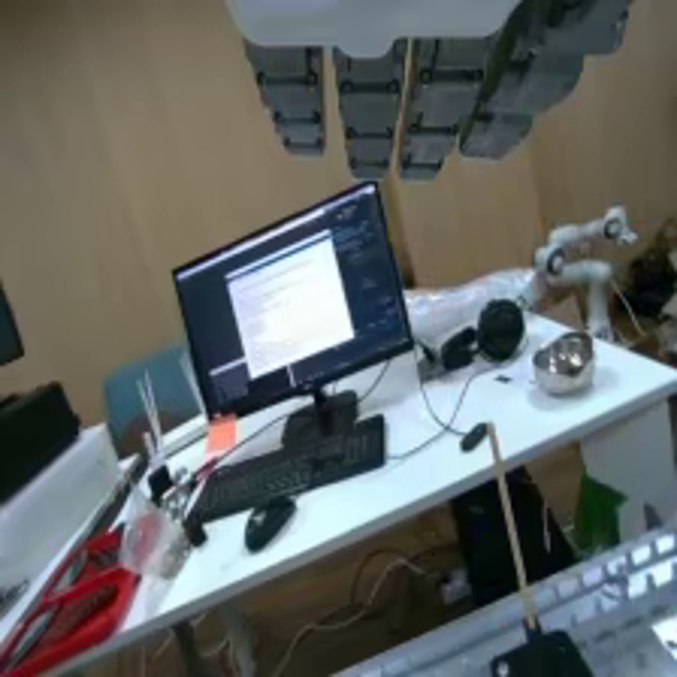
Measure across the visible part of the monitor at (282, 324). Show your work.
Actual size: about 53.7 cm
Edge pixels: (192, 348), (400, 294)
Size in the image = sqrt((400 - 192)^2 + (348 - 294)^2) = 215 px
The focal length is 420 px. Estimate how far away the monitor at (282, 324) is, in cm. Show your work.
Depth = focal length * actual size / size in the image = 420 * 53.7 / 215 = 104.9 cm
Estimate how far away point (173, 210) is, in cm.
263.1
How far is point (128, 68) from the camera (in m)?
2.494
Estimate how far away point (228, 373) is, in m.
1.059
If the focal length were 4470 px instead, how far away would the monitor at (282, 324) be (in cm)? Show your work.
Depth = focal length * actual size / size in the image = 4470 * 53.7 / 215 = 1116.5 cm
